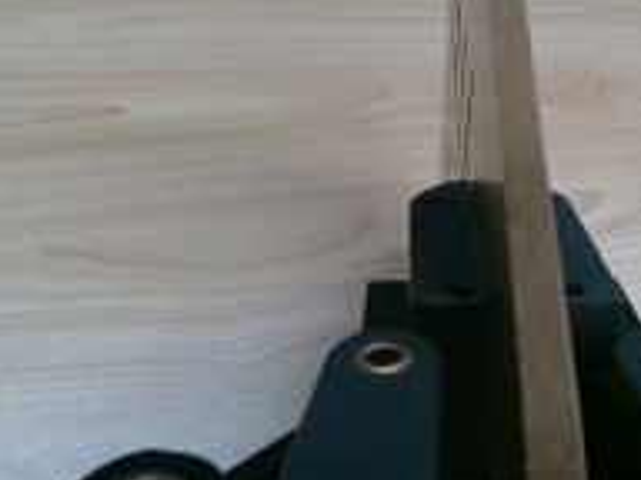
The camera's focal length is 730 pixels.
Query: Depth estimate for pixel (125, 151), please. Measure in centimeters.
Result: 24.5 centimeters.
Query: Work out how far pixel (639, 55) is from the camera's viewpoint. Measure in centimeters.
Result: 32.7 centimeters.
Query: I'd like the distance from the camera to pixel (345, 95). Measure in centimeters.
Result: 27.9 centimeters.
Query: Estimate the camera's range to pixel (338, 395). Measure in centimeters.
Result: 6.9 centimeters.
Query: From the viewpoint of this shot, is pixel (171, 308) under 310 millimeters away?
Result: Yes.
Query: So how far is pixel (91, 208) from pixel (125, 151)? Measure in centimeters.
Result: 2.5 centimeters.
